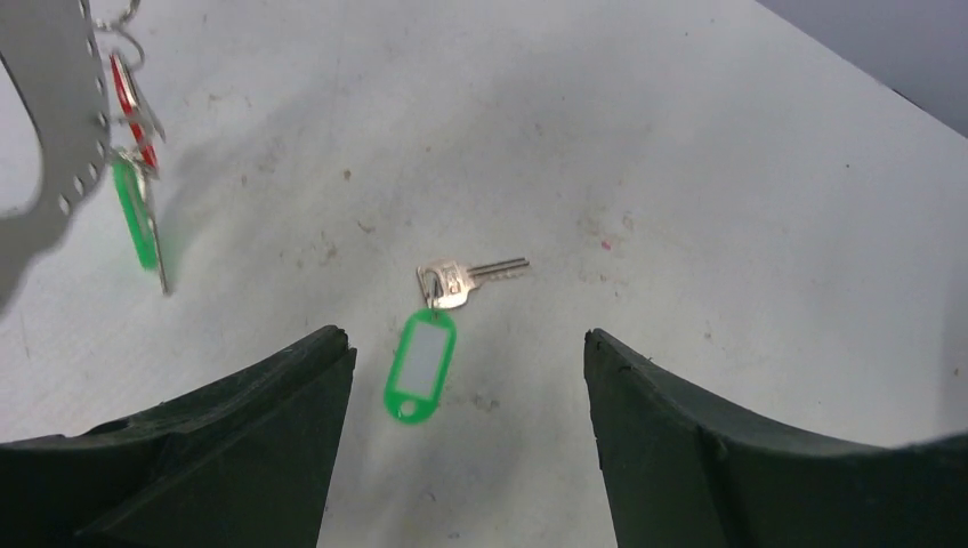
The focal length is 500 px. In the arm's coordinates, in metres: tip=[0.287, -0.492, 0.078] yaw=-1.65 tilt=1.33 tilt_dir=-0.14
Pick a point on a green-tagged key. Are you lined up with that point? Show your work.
Green-tagged key: at (425, 351)
Going straight down, the gripper lands at: (434, 382)
Offset right in the image ≈ -0.005 m
Offset up in the image ≈ 0.013 m
Image right, in the arm's axes = (cos(yaw), sin(yaw)) = (cos(-1.65), sin(-1.65)) = (-0.079, -0.997)
Image up, in the arm's axes = (-sin(yaw), cos(yaw)) = (0.997, -0.079)
Move = offset right × image right + offset up × image up = -0.005 × (-0.079, -0.997) + 0.013 × (0.997, -0.079) = (0.013, 0.004) m
New position = tip + move = (0.287, -0.492) + (0.013, 0.004) = (0.300, -0.488) m
Distance to move = √(0.013² + 0.004²) = 0.014 m
Lined up (within 0.02 m)? 0.014 < 0.02, so yes
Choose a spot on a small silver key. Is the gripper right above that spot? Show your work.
Small silver key: at (449, 279)
Going straight down, the gripper lands at: (434, 382)
Offset right in the image ≈ 0.004 m
Offset up in the image ≈ 0.047 m
Image right, in the arm's axes = (cos(yaw), sin(yaw)) = (cos(-1.65), sin(-1.65)) = (-0.079, -0.997)
Image up, in the arm's axes = (-sin(yaw), cos(yaw)) = (0.997, -0.079)
Move = offset right × image right + offset up × image up = 0.004 × (-0.079, -0.997) + 0.047 × (0.997, -0.079) = (0.047, -0.008) m
New position = tip + move = (0.287, -0.492) + (0.047, -0.008) = (0.334, -0.500) m
Distance to move = √(0.047² + (-0.008)²) = 0.048 m
Lined up (within 0.02 m)? 0.048 ≥ 0.02, so no
